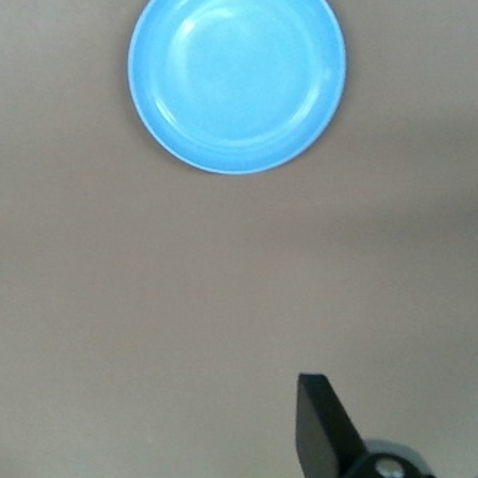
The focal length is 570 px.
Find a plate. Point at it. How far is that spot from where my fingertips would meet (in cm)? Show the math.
Where the fingertips would meet: at (137, 385), depth ≈ 16.4 cm
Plate: at (236, 54), depth ≈ 53.9 cm
Ahead = object depth − fingertip depth = 53.9 − 16.4 = 37.5 cm
Right of the fingertips ≈ 7.1 cm
Down from the fingertips ≈ -18.0 cm
Distance = √(ahead² + right² + down²) = √(37.5² + 7.1² + (-18.0)²) = 42.2 cm
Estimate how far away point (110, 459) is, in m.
0.687
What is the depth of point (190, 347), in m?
0.635
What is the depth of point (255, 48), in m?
0.536
